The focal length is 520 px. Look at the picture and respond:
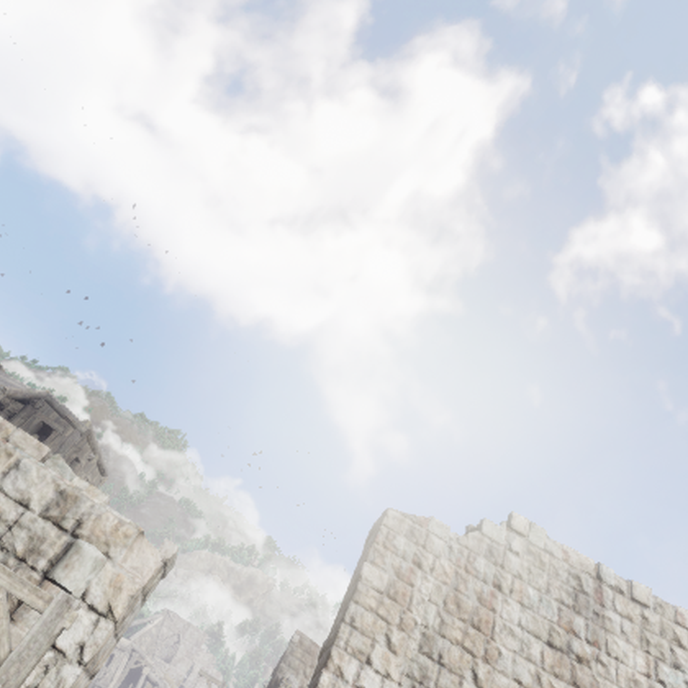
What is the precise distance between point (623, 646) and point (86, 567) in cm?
990

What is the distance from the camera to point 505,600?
34.7ft

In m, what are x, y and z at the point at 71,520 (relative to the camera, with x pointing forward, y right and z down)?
(9.15, -4.45, 2.82)

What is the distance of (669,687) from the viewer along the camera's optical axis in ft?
33.9

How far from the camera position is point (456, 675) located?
31.8 feet

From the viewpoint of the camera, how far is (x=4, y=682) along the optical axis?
6.29 metres

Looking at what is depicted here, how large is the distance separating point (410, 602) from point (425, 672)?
108 centimetres

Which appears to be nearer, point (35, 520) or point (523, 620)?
point (35, 520)

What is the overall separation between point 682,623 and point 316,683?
7590mm

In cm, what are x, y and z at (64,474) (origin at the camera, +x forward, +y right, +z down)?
(968, -486, 221)

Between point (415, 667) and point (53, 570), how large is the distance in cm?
615

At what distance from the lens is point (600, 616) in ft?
35.5

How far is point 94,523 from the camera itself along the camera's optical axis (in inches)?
363

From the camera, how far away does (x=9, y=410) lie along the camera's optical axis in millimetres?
23549

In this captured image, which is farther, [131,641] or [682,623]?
[131,641]

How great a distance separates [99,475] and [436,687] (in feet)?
63.5

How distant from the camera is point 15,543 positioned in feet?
28.8

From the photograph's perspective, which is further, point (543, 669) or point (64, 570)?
point (543, 669)

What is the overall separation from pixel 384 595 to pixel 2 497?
6629mm

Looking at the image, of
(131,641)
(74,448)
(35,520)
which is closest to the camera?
(35,520)

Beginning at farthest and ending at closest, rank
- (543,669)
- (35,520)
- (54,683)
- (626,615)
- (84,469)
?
(84,469) → (626,615) → (543,669) → (35,520) → (54,683)

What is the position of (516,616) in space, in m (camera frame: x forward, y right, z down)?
(10.45, 3.34, 5.12)

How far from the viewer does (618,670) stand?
1032 cm
